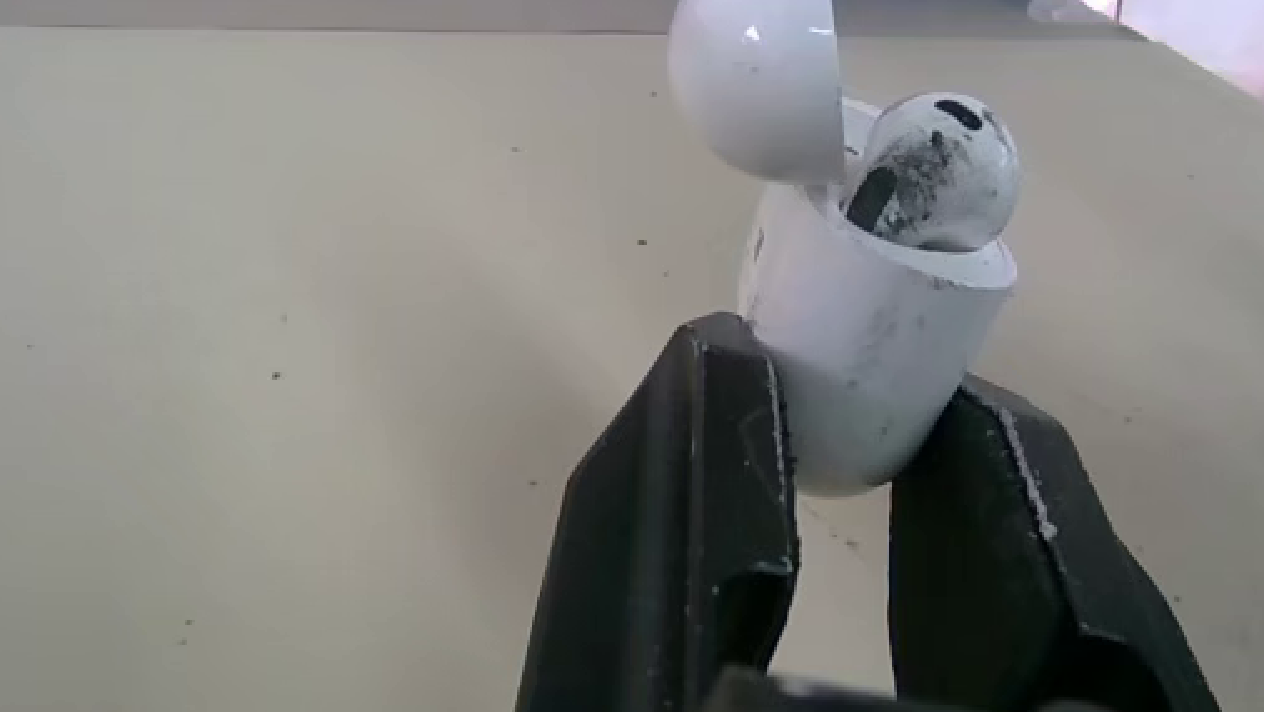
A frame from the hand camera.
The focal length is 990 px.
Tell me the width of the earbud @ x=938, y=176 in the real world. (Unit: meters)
0.012 m
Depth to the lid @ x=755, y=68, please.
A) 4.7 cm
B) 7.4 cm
B
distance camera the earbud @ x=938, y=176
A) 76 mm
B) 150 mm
A
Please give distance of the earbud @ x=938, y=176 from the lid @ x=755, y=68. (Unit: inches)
0.6 in
